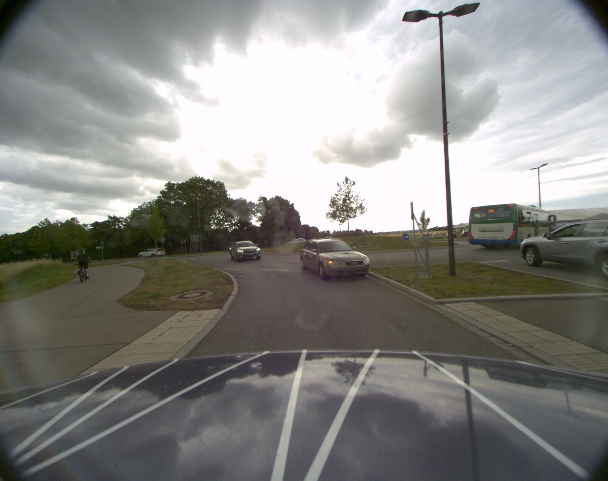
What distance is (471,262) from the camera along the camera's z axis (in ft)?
33.5

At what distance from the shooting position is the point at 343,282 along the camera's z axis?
25.1ft

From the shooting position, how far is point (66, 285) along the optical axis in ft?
34.9

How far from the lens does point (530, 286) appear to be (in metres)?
5.55

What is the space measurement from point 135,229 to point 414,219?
211 feet

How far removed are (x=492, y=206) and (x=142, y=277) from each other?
21229 millimetres

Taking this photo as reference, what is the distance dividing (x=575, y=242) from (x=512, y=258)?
5.10 meters

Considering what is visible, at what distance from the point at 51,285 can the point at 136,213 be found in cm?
5504

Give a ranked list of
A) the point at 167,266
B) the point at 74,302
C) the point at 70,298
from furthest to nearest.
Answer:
the point at 167,266
the point at 70,298
the point at 74,302

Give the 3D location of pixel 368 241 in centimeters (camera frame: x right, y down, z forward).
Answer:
(648, -15, 2199)

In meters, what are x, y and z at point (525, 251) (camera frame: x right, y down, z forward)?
(8.48, 0.33, 8.23)

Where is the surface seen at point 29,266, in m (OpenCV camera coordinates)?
(-26.42, 2.29, 20.47)

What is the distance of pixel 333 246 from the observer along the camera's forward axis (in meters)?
8.91

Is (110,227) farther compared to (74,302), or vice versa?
(110,227)

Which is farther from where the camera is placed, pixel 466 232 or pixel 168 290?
pixel 466 232

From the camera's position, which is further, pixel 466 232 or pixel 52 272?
pixel 52 272

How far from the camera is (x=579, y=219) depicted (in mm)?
76760

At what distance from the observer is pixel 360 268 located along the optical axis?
7.25 meters

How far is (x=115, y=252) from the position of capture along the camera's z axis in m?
50.7

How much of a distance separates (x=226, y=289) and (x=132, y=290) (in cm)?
387

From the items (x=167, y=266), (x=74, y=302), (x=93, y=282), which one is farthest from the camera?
(x=167, y=266)

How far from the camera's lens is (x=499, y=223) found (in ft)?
44.2

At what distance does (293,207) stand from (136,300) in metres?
57.8
